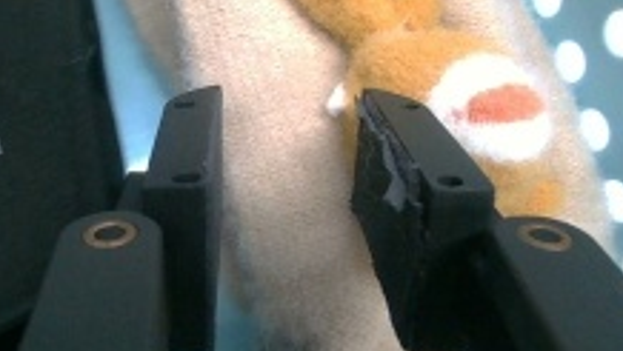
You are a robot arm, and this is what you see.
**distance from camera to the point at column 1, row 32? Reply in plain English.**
The distance from the camera to the point at column 1, row 32 is 114 millimeters.

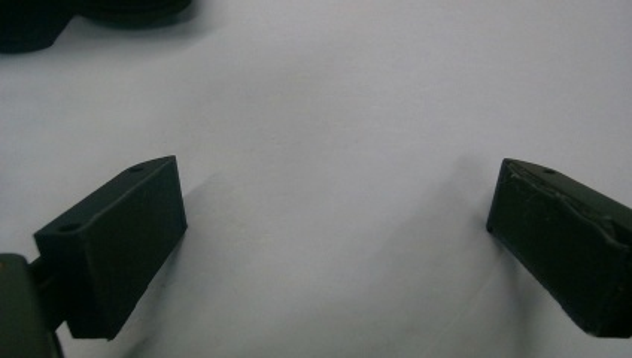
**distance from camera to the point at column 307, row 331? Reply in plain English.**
The distance from the camera to the point at column 307, row 331 is 87 millimeters.

